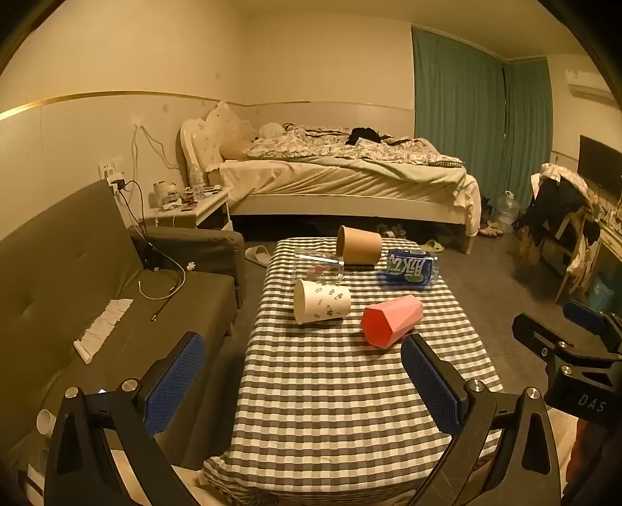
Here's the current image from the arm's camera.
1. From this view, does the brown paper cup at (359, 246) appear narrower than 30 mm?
Nope
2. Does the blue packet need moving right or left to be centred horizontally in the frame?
Left
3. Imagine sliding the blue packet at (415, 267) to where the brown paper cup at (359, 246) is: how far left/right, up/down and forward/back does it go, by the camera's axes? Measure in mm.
106 mm left, then 44 mm up, then 52 mm forward
